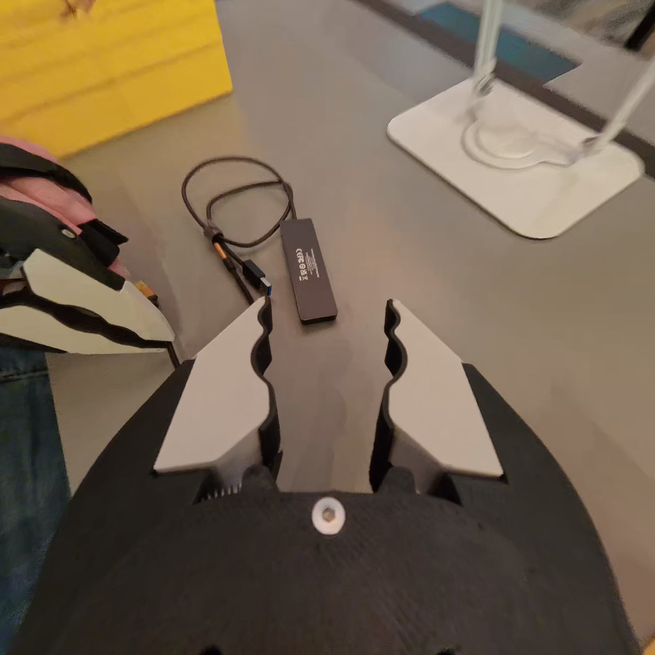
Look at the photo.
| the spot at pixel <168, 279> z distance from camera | 0.258 m. |
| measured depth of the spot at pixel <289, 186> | 0.288 m. |
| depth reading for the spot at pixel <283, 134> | 0.336 m. |
